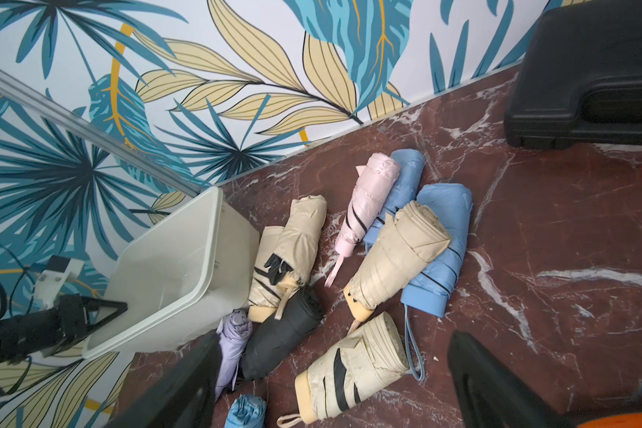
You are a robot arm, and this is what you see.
Query: In the gripper frame, how far must I translate up or down so I'm aligned with the strapped beige umbrella at 356,363?
Result: down 207 millimeters
Query: Left or right: where is the strapped beige umbrella at 356,363 relative to the jaws?
Result: right
Query: tcp to the strapped beige umbrella at 356,363 along the approach axis, how far
Result: 124 millimeters
Query: Identify whether the blue umbrella at 454,219 is left or right of the gripper in the image.
Result: right
